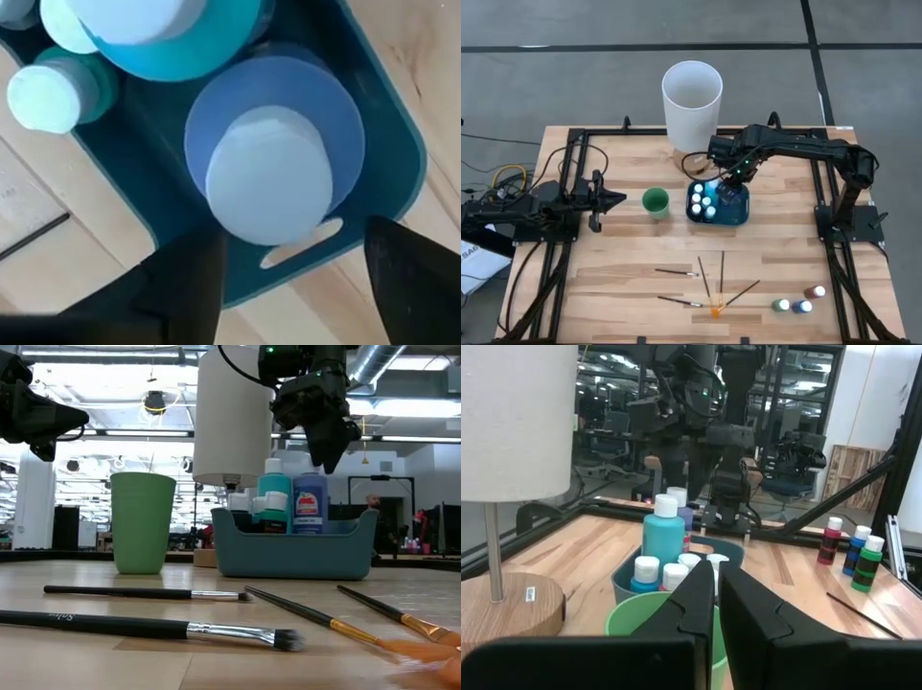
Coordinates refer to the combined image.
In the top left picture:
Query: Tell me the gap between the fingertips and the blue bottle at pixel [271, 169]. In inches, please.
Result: 1.1 inches.
